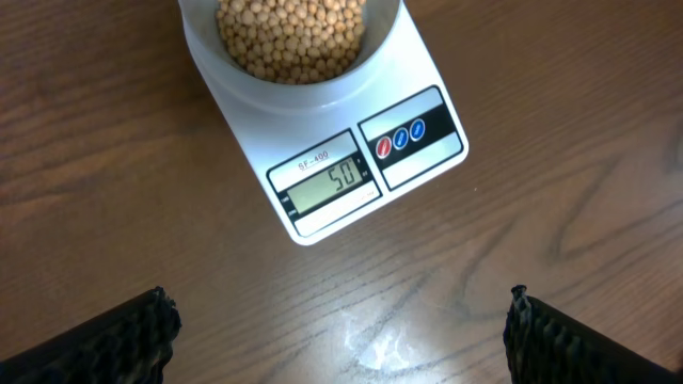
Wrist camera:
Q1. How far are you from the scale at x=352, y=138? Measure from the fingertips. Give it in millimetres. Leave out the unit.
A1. 169

